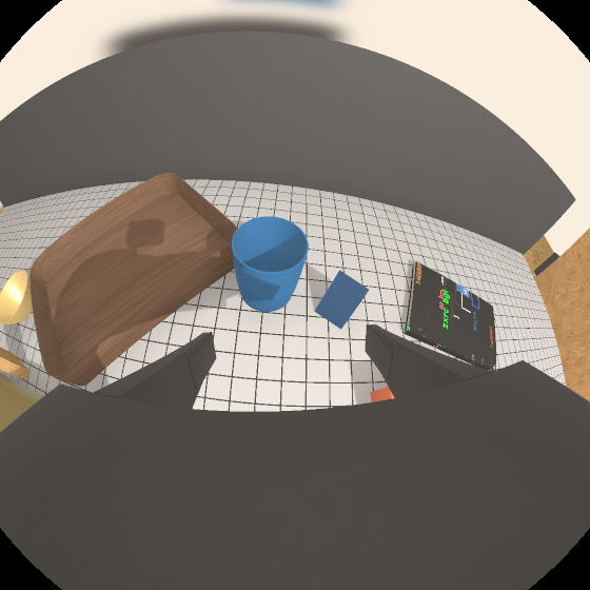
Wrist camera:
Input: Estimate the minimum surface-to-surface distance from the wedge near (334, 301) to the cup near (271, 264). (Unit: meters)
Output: 0.034 m
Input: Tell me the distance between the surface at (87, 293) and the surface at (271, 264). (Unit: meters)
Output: 0.279 m
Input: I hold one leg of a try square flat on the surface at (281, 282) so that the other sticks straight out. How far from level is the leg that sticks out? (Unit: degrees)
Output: 1 deg
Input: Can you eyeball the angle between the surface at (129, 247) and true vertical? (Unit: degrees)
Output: 90 deg
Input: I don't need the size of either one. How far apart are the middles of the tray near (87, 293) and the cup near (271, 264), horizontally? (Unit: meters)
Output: 0.216 m
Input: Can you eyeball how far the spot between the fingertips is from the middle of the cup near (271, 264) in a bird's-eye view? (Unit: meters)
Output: 0.115 m
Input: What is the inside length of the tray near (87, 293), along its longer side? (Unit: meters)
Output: 0.298 m
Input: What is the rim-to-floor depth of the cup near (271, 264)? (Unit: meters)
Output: 0.078 m
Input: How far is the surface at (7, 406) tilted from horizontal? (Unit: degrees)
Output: 0 deg
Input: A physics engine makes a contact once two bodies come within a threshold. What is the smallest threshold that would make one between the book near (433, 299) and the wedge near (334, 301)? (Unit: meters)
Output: 0.081 m
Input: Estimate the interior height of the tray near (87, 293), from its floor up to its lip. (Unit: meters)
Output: 0.049 m
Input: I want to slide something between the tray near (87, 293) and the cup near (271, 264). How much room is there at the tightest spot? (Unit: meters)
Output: 0.016 m
